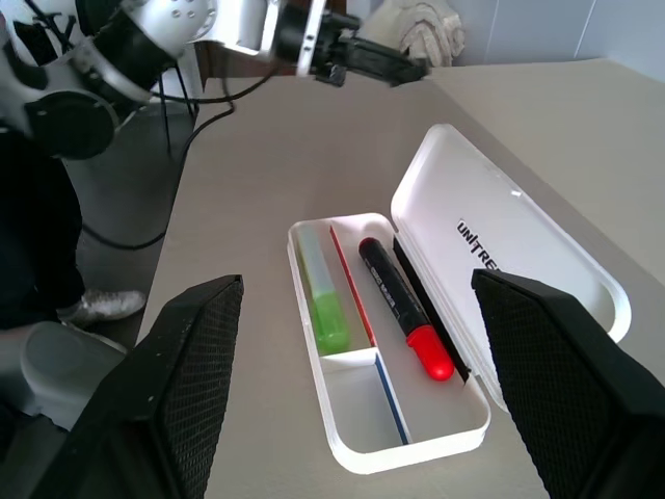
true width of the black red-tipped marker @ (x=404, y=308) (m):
0.017
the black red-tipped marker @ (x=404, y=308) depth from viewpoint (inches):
10.9
